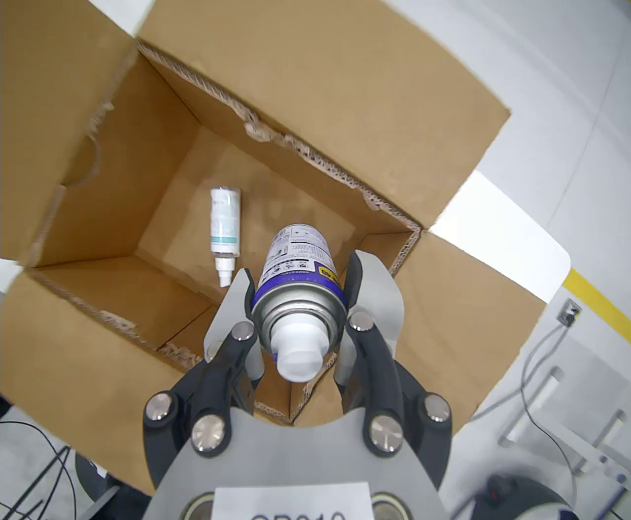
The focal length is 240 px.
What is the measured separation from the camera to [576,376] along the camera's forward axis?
1.189 metres

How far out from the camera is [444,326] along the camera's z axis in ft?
0.712

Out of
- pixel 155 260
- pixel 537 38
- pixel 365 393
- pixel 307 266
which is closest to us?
pixel 365 393

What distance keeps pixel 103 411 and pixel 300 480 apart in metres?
0.255

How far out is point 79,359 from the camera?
0.197 meters

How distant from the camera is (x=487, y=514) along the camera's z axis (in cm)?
109.9

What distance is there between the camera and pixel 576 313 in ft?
3.825

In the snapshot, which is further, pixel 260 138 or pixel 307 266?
pixel 260 138

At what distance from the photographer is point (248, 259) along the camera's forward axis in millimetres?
358

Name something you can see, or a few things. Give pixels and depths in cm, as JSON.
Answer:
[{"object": "white spray bottle", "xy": [225, 224], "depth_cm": 31.5}, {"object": "open brown cardboard box", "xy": [344, 98], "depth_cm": 19.1}, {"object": "purple-banded metal spray can", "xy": [296, 301], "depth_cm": 9.5}]

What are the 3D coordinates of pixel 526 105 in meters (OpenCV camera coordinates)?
(0.929, -0.691, 0.974)

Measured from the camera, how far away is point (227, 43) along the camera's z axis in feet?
0.593

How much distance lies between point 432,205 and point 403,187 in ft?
0.102

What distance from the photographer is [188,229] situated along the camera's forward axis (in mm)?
345

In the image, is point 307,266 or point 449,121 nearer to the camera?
point 307,266

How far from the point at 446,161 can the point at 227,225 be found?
0.262 meters

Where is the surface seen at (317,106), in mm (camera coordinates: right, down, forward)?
(1, -128, 193)

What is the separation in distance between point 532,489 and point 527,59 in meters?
2.045
